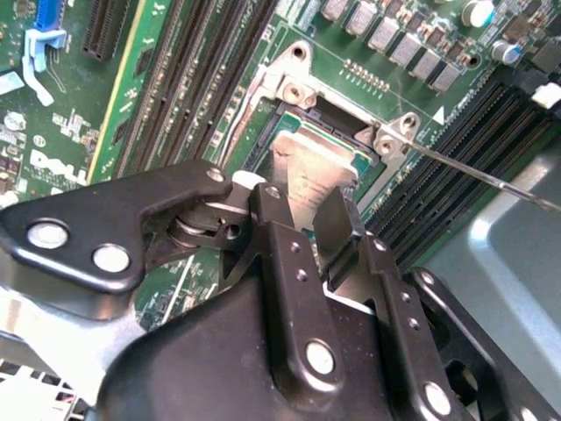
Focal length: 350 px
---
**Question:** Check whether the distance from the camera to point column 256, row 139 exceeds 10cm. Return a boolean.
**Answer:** True

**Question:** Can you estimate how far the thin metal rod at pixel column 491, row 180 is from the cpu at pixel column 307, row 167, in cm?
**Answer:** 7.1

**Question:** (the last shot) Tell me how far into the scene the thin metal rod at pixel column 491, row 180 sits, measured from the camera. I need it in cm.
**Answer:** 10.9

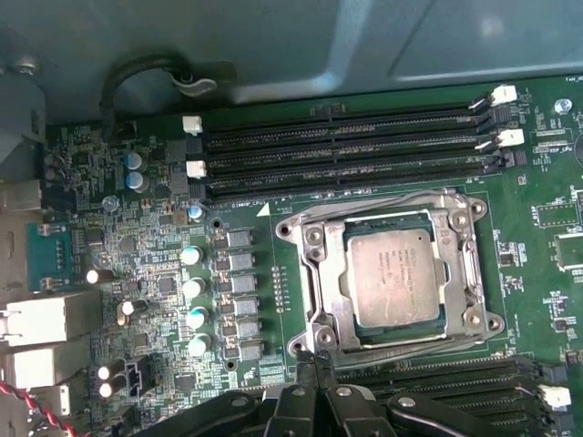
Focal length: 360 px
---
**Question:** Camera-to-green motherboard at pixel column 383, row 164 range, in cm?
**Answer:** 17.4

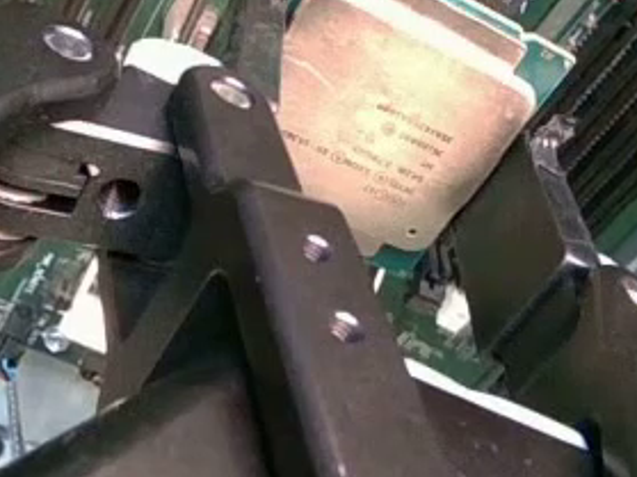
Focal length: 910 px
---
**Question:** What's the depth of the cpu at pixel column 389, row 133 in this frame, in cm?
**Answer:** 14.6

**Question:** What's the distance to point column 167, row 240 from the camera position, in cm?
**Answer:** 10.8

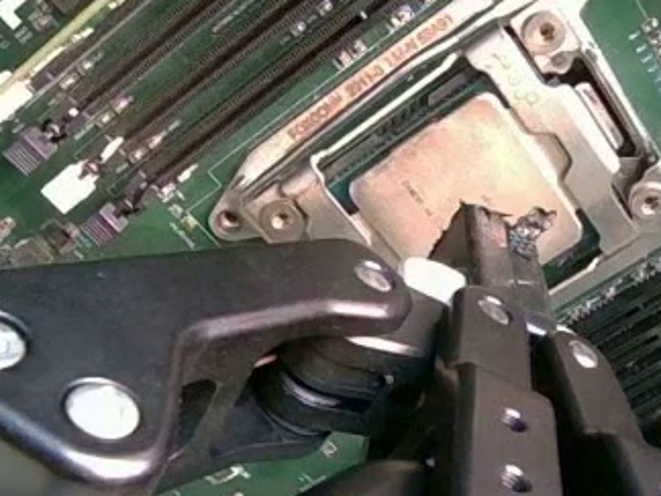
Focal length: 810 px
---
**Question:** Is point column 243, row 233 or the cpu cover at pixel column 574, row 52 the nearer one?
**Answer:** cpu cover at pixel column 574, row 52

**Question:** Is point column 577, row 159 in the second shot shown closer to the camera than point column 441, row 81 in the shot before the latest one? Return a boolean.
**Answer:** False

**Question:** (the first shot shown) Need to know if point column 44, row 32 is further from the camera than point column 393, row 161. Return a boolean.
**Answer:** False

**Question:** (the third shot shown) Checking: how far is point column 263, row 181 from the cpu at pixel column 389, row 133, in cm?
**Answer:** 5.5

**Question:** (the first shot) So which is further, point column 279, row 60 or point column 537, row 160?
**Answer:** point column 537, row 160

